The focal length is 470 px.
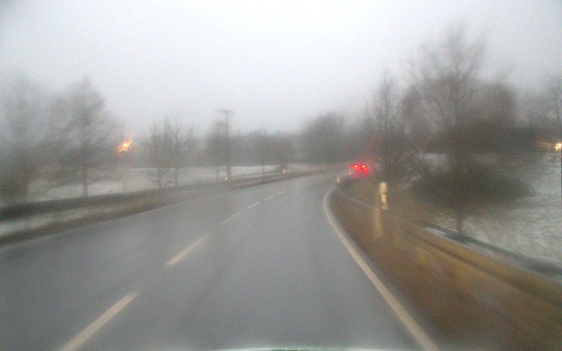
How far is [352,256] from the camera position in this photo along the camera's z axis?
9.31 m

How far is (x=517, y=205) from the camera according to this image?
680 inches

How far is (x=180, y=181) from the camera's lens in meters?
35.8

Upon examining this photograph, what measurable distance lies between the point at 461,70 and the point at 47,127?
1768cm

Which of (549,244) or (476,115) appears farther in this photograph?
(549,244)

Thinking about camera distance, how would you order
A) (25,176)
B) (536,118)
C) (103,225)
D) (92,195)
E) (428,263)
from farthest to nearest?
(25,176) > (536,118) > (92,195) > (103,225) > (428,263)

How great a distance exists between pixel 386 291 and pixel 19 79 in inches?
782

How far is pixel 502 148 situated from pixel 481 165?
1.09 m

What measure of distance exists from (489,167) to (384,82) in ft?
64.6

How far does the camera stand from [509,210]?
52.7ft

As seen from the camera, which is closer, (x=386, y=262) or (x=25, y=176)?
(x=386, y=262)

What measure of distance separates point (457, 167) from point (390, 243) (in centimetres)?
664

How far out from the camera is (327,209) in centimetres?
2068

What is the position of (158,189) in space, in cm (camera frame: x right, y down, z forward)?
(-949, 123, 3527)

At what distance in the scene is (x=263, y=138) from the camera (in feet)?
210

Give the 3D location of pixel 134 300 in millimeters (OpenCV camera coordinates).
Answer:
(-1806, 1451, 5635)

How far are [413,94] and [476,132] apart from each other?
2.85 m

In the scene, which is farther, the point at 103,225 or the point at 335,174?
the point at 335,174

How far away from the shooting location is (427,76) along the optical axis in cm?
1815

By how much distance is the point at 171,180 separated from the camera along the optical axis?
1396 inches

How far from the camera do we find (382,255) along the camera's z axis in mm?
9276

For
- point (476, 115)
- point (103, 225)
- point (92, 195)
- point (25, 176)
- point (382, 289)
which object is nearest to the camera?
point (382, 289)

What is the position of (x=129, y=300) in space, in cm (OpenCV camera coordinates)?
(-185, 145, 561)
